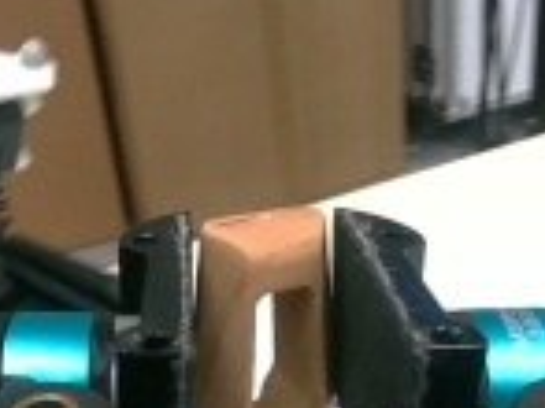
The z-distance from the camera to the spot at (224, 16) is 1.82 metres.
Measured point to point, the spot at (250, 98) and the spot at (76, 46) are 0.43 metres apart.
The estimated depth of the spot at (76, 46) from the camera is 1.72 metres.
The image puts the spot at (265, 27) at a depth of 1.87 metres.
